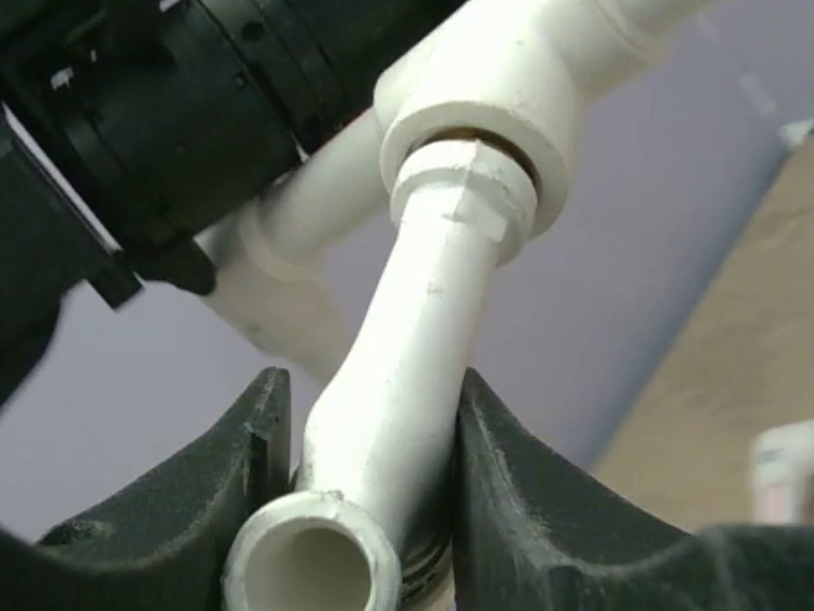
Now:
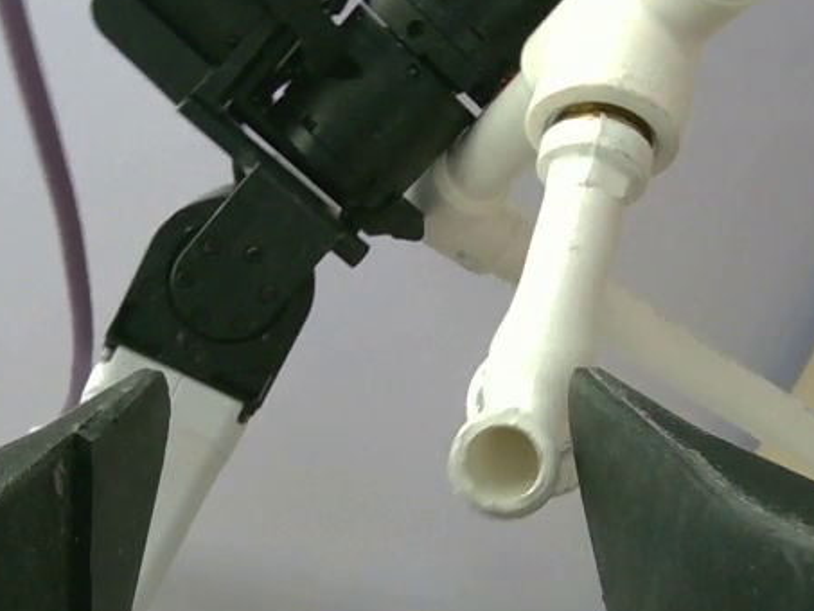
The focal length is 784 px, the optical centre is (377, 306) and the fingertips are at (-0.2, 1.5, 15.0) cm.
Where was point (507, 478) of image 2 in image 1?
out of view
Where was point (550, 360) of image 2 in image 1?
[398, 432]
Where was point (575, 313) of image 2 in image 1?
[434, 374]
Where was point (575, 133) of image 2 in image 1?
[447, 156]
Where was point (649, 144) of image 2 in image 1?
[533, 189]
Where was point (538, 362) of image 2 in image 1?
[381, 437]
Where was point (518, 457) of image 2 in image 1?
[334, 571]
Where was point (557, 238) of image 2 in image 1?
[413, 278]
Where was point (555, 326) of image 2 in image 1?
[406, 388]
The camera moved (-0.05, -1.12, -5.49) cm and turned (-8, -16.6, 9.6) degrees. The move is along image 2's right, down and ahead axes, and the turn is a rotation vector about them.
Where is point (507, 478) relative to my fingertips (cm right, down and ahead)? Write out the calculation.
Match in image 1: out of view, so can't triangulate
Depth: about 16.0 cm
Right of the camera = (x - centre x) * depth / focal length = (507 - 377) * 16.0 / 784 = 2.7 cm
Down from the camera = (y - centre y) * depth / focal length = (478 - 306) * 16.0 / 784 = 3.5 cm
Offset = (right, down, depth) - fingertips = (2.7, 3.5, 16.0) - (-0.2, 1.5, 15.0) = (2.9, 2.0, 1.0) cm
Between the fingers? no
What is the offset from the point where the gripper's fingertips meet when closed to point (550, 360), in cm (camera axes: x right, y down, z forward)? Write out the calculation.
Match in image 1: (398, 432)
Lens distortion: small
With the camera's turn undone = (398, 432) rotated by (8, 16.6, -9.6) degrees = (644, 300)
Disparity in x = 644 - 550 = 94 px
Pixels from centre = 644 - 377 = 267 px
Depth = (focal length * move right - pixels from centre * move ahead) / disparity = (784 * (-0.05) - 267 * (-5.49)) / 94 = (-39.2 - (-1465.83)) / 94 = 1426.63 / 94 = 15.2 cm
Right of the camera = (x - centre x) * depth / focal length = (550 - 377) * 15.2 / 784 = 3.4 cm
Down from the camera = (y - centre y) * depth / focal length = (360 - 306) * 15.2 / 784 = 1.0 cm
Offset = (right, down, depth) - fingertips = (3.4, 1.0, 15.2) - (-0.2, 1.5, 15.0) = (3.6, -0.5, 0.2) cm
Between the fingers? maybe
